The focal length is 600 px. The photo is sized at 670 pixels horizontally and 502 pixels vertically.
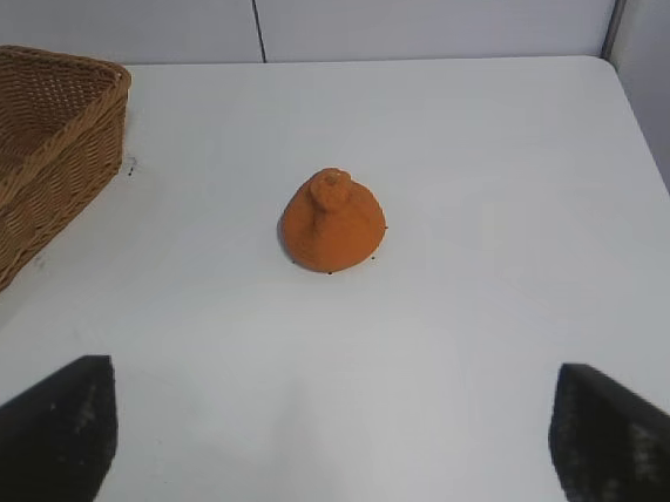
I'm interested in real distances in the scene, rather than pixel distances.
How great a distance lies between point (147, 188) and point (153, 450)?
26.5 cm

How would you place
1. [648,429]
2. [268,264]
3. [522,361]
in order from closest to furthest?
[648,429], [522,361], [268,264]

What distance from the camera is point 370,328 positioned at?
0.439 metres

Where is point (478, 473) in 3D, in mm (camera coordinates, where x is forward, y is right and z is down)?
(362, 85, 132)

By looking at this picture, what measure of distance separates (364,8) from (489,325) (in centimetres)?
40.2

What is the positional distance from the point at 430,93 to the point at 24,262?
16.96 inches

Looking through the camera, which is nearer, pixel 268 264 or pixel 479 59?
pixel 268 264

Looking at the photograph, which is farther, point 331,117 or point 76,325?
point 331,117

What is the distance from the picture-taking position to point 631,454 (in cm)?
9.5

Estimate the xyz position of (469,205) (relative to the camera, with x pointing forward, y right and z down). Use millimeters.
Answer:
(526, 118, -40)

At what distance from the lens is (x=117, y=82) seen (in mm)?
519

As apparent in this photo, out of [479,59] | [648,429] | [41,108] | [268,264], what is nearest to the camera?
[648,429]

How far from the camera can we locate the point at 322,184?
0.459 m

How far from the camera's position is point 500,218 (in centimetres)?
51.3

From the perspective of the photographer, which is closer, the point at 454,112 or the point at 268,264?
the point at 268,264

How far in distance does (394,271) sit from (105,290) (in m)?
0.229

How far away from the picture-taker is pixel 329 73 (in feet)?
2.278

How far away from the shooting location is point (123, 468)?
1.225 ft

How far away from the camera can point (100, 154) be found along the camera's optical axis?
20.81 inches

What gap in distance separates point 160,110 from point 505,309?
0.423 meters

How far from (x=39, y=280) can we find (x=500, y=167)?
1.348 feet

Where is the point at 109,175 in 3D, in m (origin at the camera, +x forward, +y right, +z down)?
(0.557, -0.207, -0.070)

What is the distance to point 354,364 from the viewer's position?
0.418 metres
